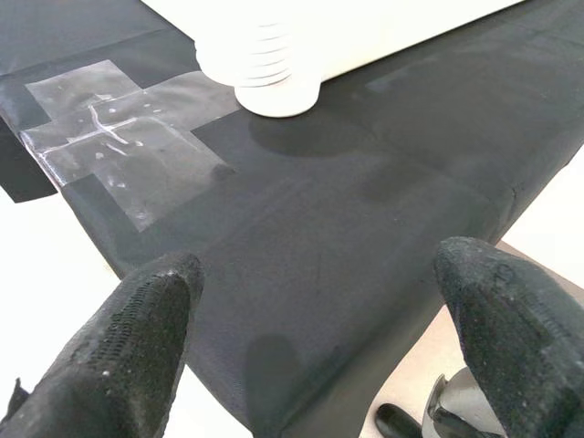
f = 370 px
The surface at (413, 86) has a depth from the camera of 264 mm.
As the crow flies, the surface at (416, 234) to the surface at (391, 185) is 33 mm.
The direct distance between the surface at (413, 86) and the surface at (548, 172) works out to 105 mm.
